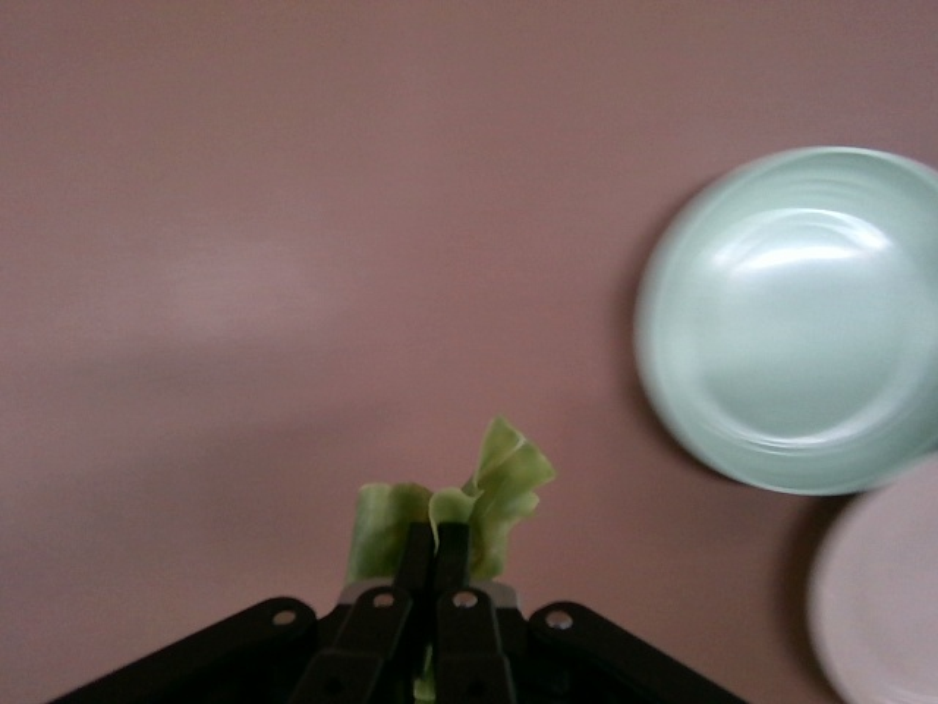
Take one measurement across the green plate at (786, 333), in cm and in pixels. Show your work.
Actual size ≈ 19.6 cm
Opposite edges: (787, 153), (787, 490)
Size in pixels = 490 - 153 = 337 px
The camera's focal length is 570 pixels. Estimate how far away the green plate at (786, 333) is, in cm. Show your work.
Distance = focal length × actual size / size in pixels = 570 × 19.6 / 337 = 33.2 cm
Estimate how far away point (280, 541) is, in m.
0.384
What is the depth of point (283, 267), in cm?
36.0
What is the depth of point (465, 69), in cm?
33.8
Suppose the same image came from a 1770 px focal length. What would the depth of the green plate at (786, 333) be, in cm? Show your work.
Distance = focal length × actual size / size in pixels = 1770 × 19.6 / 337 = 102.9 cm
